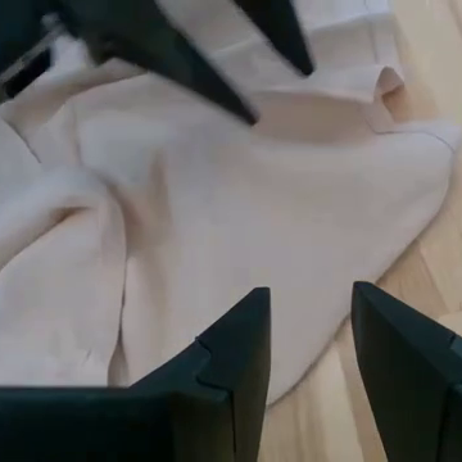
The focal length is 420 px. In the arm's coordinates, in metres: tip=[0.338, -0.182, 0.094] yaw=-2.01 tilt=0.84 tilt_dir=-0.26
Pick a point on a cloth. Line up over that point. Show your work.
Cloth: pixel (118, 207)
Spot straight below the gripper: (338, 369)
Error right in the picture ≈ -0.125 m
Error up in the picture ≈ 0.097 m
Picture right, in the arm's axes = (cos(yaw), sin(yaw)) = (cos(-2.01), sin(-2.01)) = (-0.425, -0.905)
Picture up, in the arm's axes = (-sin(yaw), cos(yaw)) = (0.905, -0.425)
Move = error right × picture right + error up × picture up = -0.125 × (-0.425, -0.905) + 0.097 × (0.905, -0.425) = (0.141, 0.072) m
Target = tip + move = (0.338, -0.182) + (0.141, 0.072) = (0.479, -0.110) m
Length of the move = √(0.141² + 0.072²) = 0.158 m
Lined up already (within 0.02 m)? 0.158 ≥ 0.02, so no
